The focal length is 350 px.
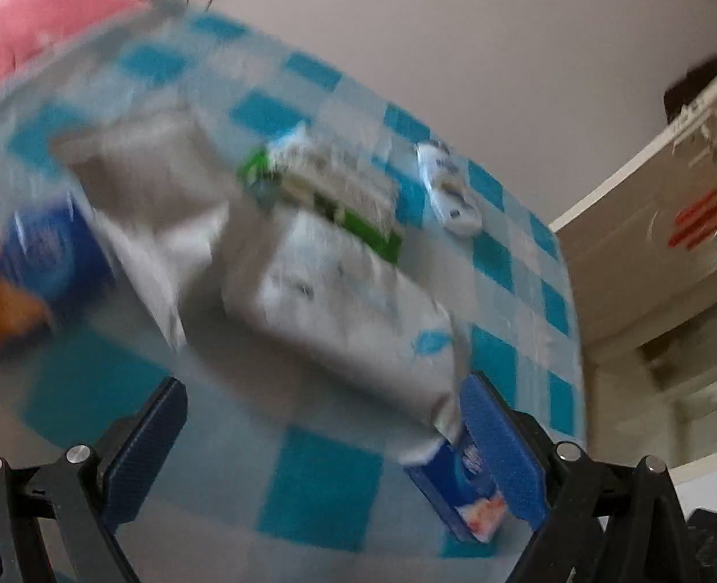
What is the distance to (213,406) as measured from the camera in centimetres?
13.6

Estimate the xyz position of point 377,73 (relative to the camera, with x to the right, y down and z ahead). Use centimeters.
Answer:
(9.2, -84.0, 118.2)

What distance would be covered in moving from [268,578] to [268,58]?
1.256 feet

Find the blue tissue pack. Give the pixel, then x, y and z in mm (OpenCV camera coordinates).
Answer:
(460,487), at (55, 101, 158)

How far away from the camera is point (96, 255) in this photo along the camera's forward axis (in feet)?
0.389

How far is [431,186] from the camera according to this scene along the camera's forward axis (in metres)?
0.279

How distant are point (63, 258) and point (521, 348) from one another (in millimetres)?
315

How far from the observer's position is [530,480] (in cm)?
6.6

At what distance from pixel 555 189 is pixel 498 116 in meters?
0.390

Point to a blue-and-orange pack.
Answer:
[18,274]

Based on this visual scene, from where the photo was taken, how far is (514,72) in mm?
999

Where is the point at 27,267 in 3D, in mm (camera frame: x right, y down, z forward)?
(-134, -9, 96)

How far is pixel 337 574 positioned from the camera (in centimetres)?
12.8

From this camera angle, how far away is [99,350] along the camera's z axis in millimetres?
118

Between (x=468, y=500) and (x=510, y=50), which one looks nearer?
(x=468, y=500)

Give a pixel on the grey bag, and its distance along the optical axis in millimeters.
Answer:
(345,320), 153 millimeters

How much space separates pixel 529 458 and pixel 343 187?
0.566 feet

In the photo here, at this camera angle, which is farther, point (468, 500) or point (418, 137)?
point (418, 137)

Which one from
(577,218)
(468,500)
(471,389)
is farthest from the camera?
(577,218)

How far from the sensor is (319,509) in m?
0.140
